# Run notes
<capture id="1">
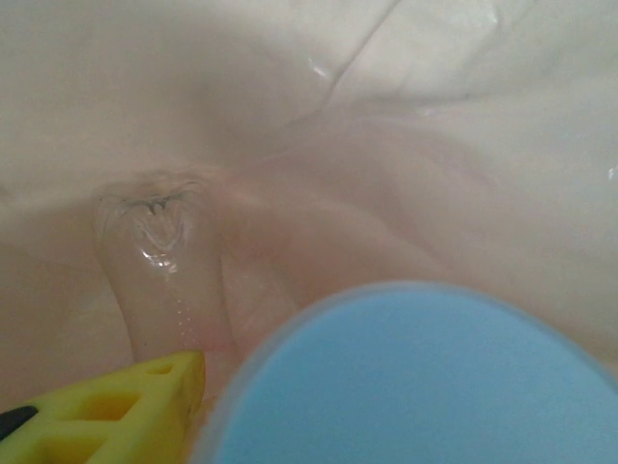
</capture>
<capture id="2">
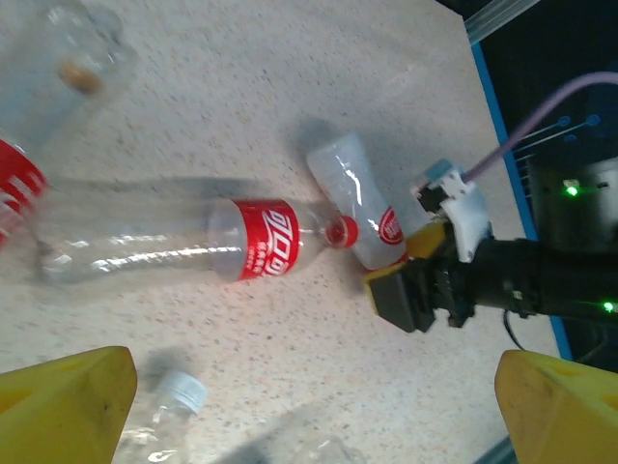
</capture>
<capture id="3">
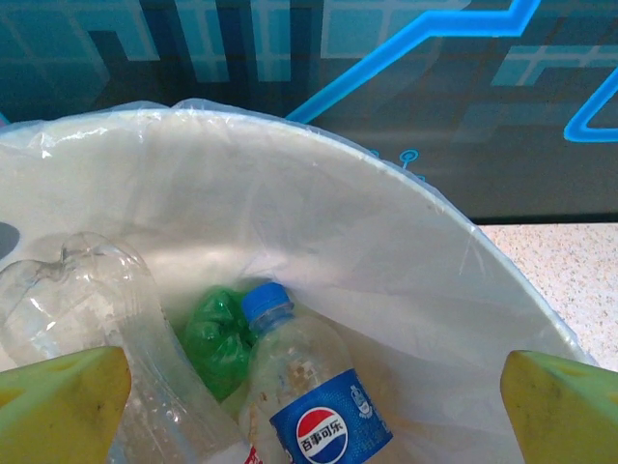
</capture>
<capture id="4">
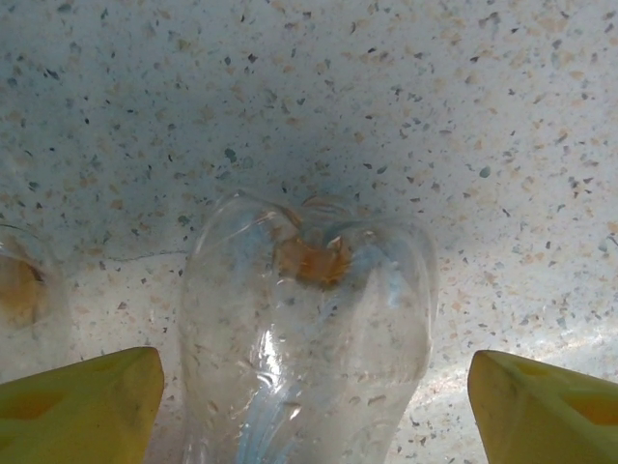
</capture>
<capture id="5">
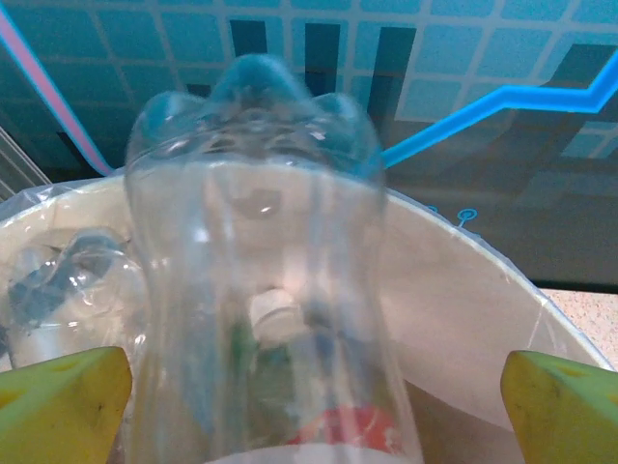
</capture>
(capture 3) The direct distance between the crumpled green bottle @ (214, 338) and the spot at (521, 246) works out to 38.3 centimetres.
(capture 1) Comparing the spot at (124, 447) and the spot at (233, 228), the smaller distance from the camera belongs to the spot at (124, 447).
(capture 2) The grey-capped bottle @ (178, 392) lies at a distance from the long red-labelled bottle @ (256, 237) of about 10.7 centimetres.
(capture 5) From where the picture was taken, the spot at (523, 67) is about 22.4 centimetres away.
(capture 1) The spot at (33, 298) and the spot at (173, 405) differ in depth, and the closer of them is the spot at (173, 405).
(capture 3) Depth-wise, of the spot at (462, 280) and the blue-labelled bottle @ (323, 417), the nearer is the spot at (462, 280).
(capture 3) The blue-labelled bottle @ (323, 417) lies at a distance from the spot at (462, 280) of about 11.3 centimetres.
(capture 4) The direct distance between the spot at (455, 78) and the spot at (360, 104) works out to 2.9 centimetres.
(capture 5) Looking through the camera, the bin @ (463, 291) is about 14.1 centimetres away.
